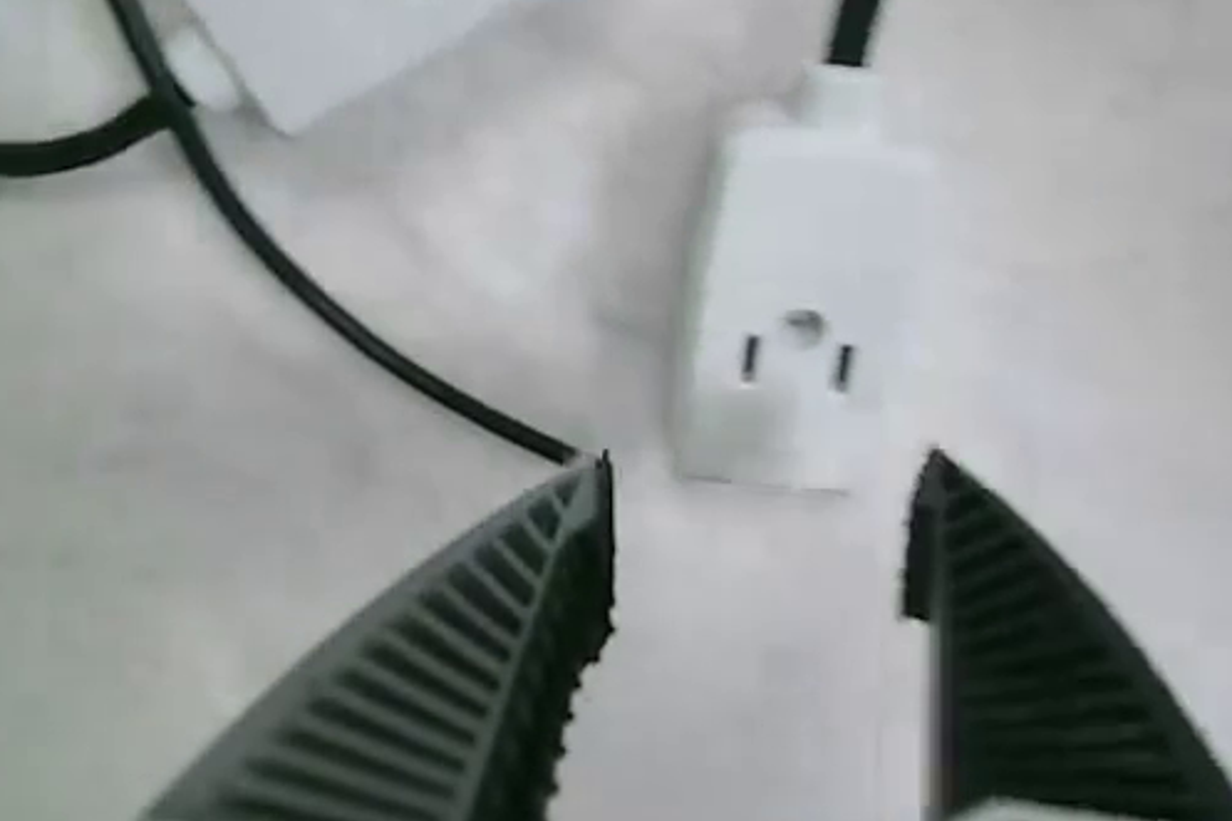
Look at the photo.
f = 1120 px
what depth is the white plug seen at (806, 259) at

The white plug seen at (806, 259) sits about 14.4 cm away.

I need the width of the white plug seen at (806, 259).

Approximately 2.8 cm.

